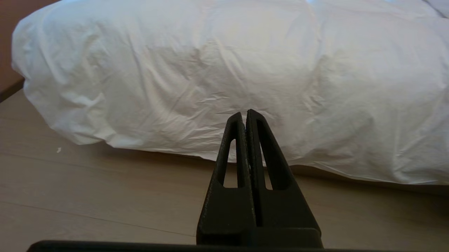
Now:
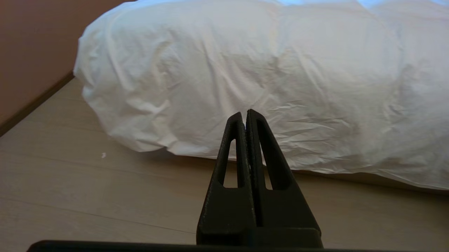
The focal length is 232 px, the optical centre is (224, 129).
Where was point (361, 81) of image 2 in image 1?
[279, 72]
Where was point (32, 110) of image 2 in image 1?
out of view
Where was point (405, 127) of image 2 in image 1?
[326, 118]
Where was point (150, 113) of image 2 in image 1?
[84, 106]
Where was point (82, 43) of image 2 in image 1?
[16, 37]
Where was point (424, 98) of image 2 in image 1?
[340, 89]
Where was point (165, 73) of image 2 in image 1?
[95, 66]
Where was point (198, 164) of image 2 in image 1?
[151, 158]
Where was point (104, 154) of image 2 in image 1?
[59, 149]
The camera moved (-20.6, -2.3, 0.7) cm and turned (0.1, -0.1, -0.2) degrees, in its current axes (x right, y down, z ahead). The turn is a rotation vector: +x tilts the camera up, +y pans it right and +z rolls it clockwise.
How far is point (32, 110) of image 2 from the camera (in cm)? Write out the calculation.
Same point in image 1: out of view, so can't triangulate
Depth ≈ 122.3 cm
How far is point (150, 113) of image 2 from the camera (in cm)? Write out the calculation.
Same point in image 1: (84, 106)
Lens distortion: small
Without the rotation = (84, 106) rotated by (-0.1, 0.1, 0.2) degrees = (85, 106)
Parallax in x = 85 − 150 = -65 px
Pixels from centre = 85 − 224 = -139 px
Depth = (focal length × move right − pixels from centre × move ahead) ÷ parallax = (232 × (-20.6) − (-139) × 0.7) ÷ (-65) = (-4779.2 − (-97.3)) ÷ (-65) = -4681.9 ÷ (-65) = 72.0 cm
